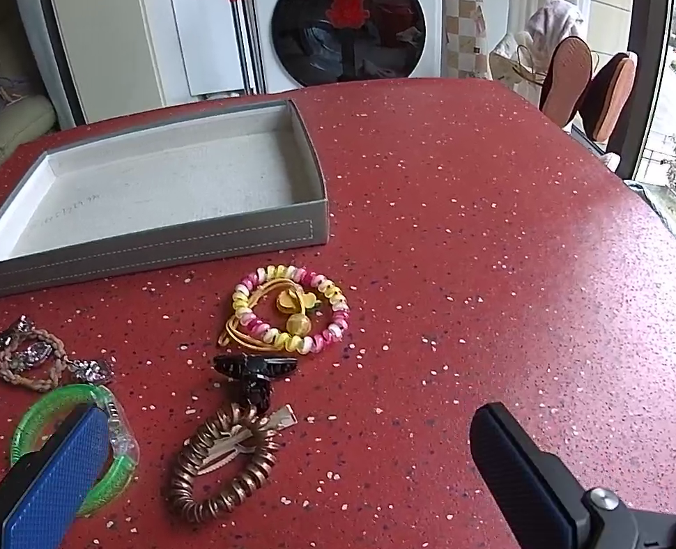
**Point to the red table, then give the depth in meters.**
474,241, 0.299 m

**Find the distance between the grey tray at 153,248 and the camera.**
about 0.267 m

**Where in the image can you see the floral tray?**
The camera can't see the floral tray from here.

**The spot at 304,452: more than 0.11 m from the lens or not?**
yes

